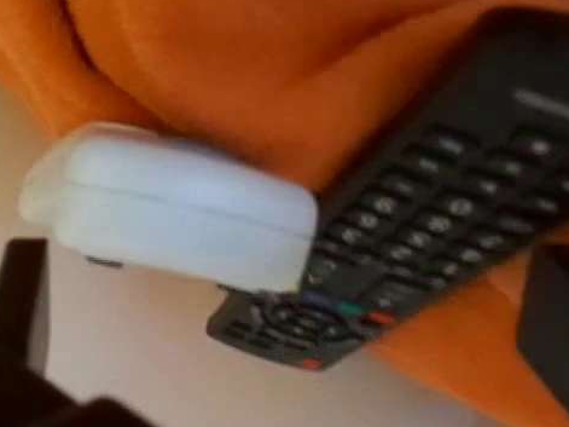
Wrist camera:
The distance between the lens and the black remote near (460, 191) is 23.7 cm.
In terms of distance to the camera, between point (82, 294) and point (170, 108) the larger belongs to point (82, 294).
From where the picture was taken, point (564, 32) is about 19.3 cm away.
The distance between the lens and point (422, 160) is 23.1 cm.
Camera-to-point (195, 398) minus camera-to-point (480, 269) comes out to 16.4 cm.
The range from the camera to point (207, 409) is 43.4 cm.
